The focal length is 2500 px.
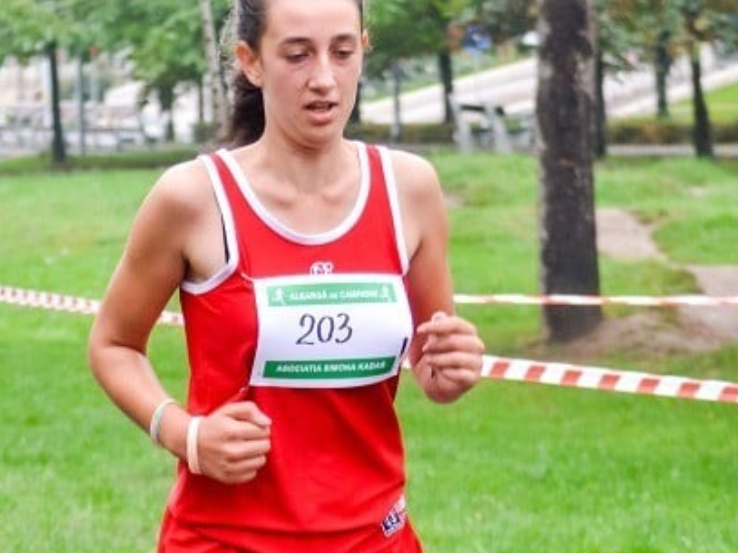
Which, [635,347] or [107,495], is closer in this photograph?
[107,495]

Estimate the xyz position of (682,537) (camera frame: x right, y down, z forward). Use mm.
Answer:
(1282, 1067, 10209)

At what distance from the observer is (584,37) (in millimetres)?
18869

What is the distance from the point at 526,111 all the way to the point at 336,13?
194ft

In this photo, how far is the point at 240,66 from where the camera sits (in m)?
4.62

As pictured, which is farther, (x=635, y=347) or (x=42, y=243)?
(x=42, y=243)

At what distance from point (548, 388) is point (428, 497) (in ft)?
17.4

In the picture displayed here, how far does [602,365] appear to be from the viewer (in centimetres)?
1767

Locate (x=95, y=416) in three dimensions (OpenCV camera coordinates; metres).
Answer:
(-1.74, 0.89, 15.87)

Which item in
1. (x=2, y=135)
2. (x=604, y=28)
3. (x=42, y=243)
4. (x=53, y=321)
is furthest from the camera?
(x=2, y=135)

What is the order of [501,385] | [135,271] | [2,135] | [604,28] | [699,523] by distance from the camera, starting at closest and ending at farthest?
[135,271]
[699,523]
[501,385]
[604,28]
[2,135]

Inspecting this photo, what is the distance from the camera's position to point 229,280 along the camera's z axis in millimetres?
4357

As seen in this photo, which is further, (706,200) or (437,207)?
(706,200)

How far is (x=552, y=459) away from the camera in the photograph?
43.2 ft

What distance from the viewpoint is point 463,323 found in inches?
175

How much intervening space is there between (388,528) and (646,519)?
21.3ft

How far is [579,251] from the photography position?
19.2m

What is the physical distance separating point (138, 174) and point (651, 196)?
10.7 m

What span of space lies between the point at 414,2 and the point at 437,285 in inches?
1582

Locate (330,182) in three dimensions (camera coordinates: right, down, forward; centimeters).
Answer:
(-7, -17, 446)

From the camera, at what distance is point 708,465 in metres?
12.7

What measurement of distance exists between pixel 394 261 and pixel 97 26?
39.4 metres

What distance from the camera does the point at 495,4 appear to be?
146ft
